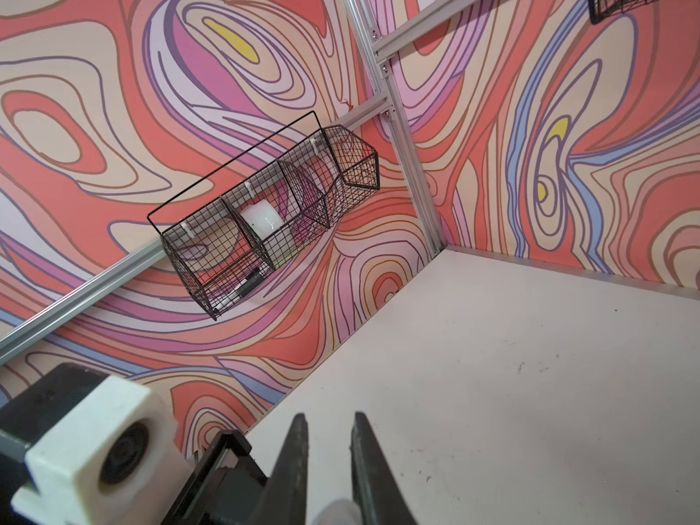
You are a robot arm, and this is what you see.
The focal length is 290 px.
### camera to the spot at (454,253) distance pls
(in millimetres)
748 mm.

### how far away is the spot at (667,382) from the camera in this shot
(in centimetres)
37.5 cm.

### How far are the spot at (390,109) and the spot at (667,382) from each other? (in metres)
0.607 m.

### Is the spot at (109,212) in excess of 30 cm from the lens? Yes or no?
Yes.

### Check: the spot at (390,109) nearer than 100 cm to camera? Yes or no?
Yes.

